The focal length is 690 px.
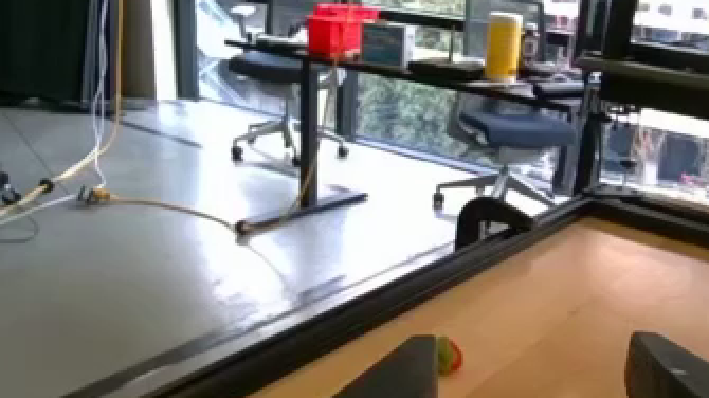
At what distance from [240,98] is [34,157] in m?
1.41

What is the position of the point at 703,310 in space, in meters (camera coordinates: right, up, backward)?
(0.290, -0.092, -0.526)

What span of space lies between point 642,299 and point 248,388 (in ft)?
1.10

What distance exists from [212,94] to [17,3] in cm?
118.1

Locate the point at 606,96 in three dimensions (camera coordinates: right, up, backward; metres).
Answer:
(0.418, 0.172, -1.102)

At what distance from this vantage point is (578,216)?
73.2 cm

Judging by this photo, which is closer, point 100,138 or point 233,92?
point 100,138

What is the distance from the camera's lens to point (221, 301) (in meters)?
2.27

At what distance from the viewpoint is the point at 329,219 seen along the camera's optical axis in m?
3.01

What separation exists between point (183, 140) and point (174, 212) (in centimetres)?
120.6

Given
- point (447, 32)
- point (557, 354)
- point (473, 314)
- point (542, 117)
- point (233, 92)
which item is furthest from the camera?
point (233, 92)

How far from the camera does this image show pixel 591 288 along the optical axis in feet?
1.84

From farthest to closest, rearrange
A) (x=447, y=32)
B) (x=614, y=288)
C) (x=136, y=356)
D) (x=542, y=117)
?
(x=447, y=32) → (x=542, y=117) → (x=136, y=356) → (x=614, y=288)

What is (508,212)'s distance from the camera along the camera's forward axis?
2.185 feet

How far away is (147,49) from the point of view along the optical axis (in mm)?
4486

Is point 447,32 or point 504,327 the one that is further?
point 447,32

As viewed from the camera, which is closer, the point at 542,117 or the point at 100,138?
the point at 542,117

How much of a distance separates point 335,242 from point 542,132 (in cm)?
99.3

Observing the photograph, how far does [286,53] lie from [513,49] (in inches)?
33.10

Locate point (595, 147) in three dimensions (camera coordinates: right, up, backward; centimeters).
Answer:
(43.6, 9.5, -119.6)

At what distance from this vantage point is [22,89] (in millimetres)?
4171

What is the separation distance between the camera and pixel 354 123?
3.85 m

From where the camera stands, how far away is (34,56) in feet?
13.43
